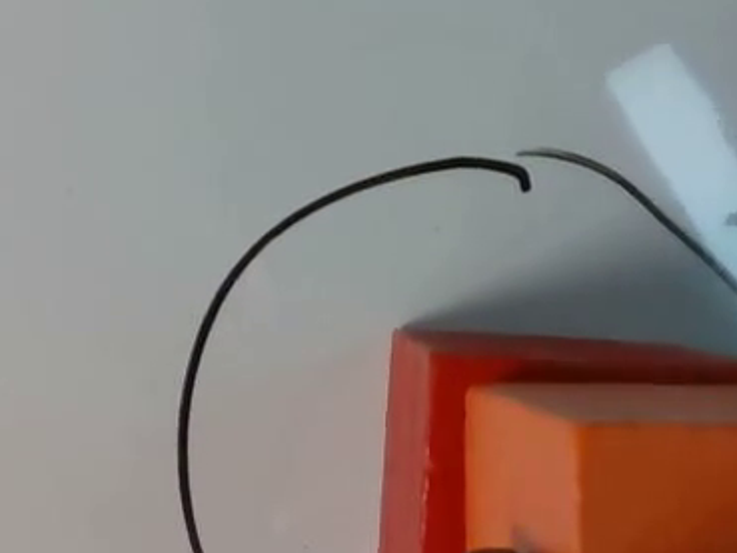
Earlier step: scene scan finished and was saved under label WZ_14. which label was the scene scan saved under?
The scene scan was saved under label WZ_14.

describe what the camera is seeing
A close-up of a pale surface with a curved black line on it, a thin dark curve and a whitish strip at upper right, and stacked red and orange blocky shapes at lower right.

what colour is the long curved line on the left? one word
Black

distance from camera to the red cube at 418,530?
Seen from the camera, the red cube at 418,530 lies at a depth of 6.4 inches.

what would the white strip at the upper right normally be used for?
I can't tell for sure, but it looks like a plain pale strip such as tape or paper, which is typically used for sticking or labelling.

